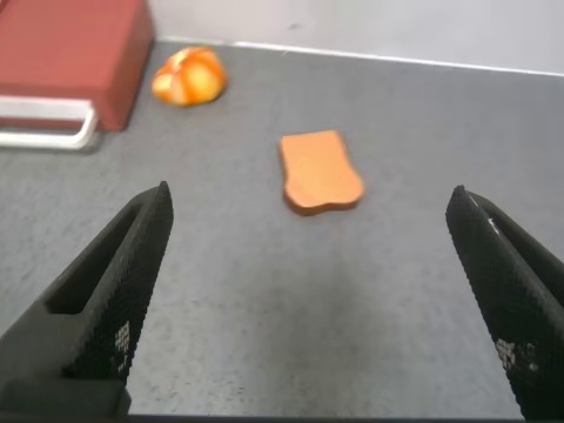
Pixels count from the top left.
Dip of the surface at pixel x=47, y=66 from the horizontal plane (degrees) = 1
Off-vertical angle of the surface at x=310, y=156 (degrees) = 90
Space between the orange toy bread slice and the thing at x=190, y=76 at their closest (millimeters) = 121
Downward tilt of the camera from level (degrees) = 59
